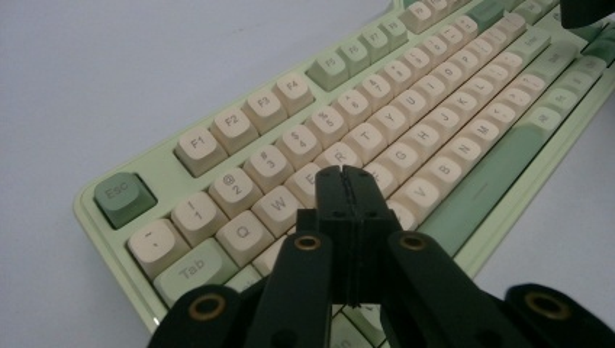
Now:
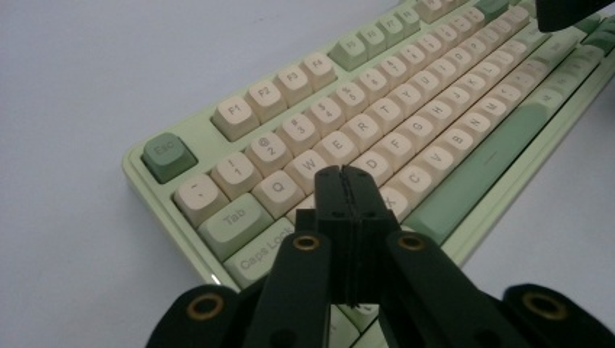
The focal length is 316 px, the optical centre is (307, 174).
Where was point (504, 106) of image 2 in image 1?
[496, 129]
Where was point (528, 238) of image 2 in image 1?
[522, 275]
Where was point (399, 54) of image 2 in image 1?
[383, 71]
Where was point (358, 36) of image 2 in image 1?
[339, 53]
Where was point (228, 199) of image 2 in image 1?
[189, 246]
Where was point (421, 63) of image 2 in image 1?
[407, 81]
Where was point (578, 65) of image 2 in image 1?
[577, 79]
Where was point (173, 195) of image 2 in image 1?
[127, 242]
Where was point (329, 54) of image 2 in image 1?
[307, 72]
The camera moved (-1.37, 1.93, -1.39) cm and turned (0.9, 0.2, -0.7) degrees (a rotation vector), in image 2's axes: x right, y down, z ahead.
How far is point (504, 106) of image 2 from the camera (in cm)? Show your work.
Same point in image 1: (496, 129)
Lens distortion: small
Without the rotation = (496, 129) rotated by (-0.9, -0.2, 0.7) degrees = (495, 136)
Disparity in y = 136 - 106 = 30 px
Pixels from centre = 136 - 174 = -38 px
Depth = (focal length * move down - pixels from centre * move ahead) / disparity = (316 * 1.93 - (-38) * (-1.39)) / 30 = (609.88 - 52.82) / 30 = 557.06 / 30 = 18.6 cm
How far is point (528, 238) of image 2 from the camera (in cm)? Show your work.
Same point in image 1: (522, 275)
Lens distortion: small
Without the rotation = (522, 275) rotated by (-0.9, -0.2, 0.7) degrees = (520, 283)
Disparity in y = 283 - 238 = 45 px
Pixels from centre = 283 - 174 = 109 px
Depth = (focal length * move down - pixels from centre * move ahead) / disparity = (316 * 1.93 - 109 * (-1.39)) / 45 = (609.88 - (-151.51)) / 45 = 761.39 / 45 = 16.9 cm
